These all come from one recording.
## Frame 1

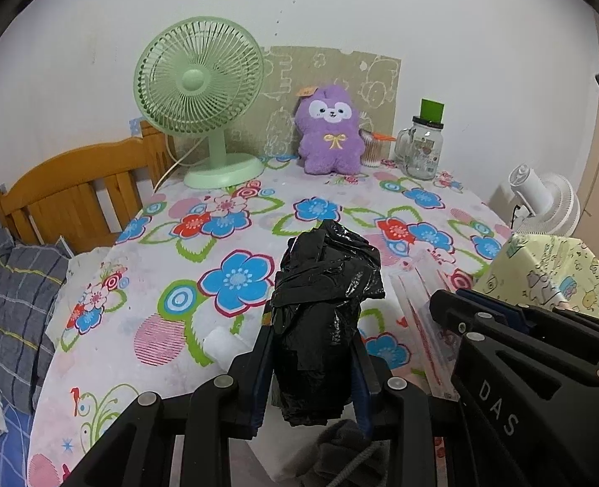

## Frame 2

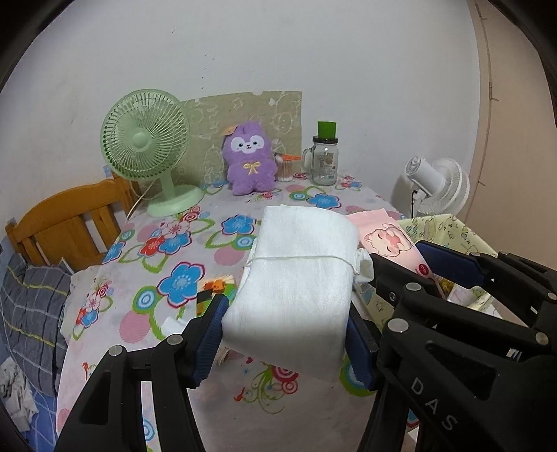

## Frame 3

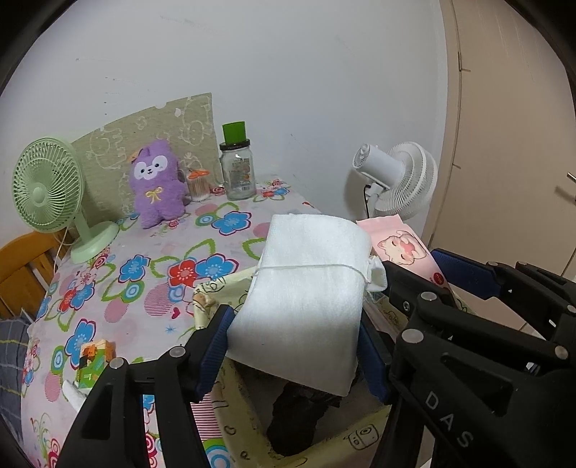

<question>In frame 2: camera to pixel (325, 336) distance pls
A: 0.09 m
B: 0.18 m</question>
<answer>A</answer>
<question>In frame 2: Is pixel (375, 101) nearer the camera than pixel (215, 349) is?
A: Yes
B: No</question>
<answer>B</answer>
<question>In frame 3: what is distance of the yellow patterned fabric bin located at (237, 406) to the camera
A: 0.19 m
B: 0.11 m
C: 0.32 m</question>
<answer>B</answer>
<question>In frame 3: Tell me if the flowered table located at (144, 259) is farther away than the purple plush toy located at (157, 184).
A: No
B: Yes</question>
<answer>A</answer>
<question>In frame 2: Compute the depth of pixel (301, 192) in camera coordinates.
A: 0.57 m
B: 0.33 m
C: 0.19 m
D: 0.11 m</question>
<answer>A</answer>
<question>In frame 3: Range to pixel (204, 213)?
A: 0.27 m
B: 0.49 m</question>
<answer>B</answer>
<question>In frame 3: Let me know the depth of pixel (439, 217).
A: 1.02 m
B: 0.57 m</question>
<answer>A</answer>
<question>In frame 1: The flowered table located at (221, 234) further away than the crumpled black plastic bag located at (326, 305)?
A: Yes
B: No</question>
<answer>A</answer>
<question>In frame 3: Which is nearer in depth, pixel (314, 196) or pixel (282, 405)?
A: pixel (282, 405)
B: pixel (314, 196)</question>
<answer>A</answer>
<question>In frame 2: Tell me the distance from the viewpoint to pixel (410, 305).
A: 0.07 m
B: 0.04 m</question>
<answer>A</answer>
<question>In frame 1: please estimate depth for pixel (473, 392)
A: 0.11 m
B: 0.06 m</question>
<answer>B</answer>
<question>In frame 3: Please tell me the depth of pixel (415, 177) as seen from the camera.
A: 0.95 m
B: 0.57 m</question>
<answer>B</answer>
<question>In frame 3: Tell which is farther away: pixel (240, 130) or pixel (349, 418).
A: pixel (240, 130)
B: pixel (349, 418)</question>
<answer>A</answer>
